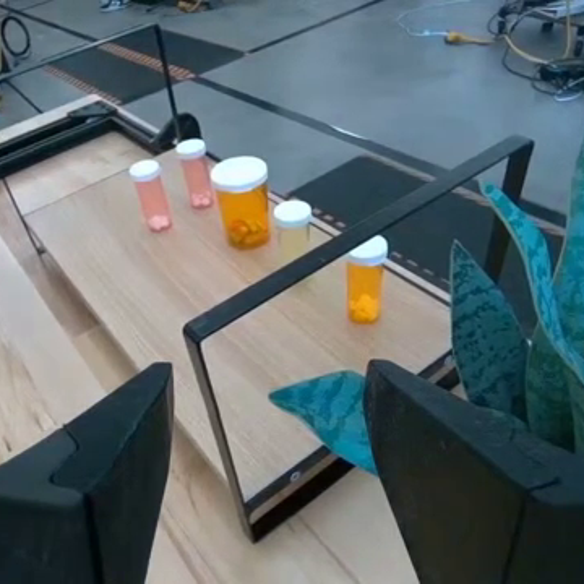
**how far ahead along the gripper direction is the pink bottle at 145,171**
36.4 cm

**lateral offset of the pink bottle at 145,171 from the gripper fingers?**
7.8 cm left

